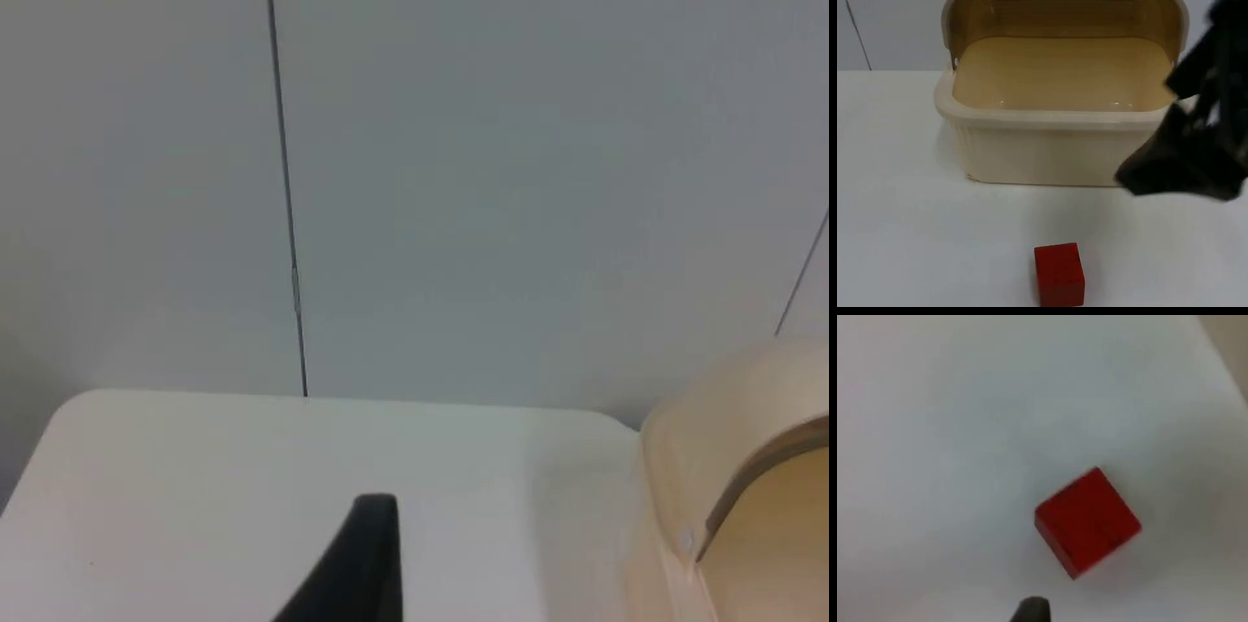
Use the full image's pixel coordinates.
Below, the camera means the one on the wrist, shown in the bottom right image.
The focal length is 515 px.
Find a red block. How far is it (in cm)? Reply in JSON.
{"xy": [1088, 521], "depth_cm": 30.3}
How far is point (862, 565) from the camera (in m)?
0.34
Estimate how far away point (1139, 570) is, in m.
0.35
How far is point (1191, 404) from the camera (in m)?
0.39
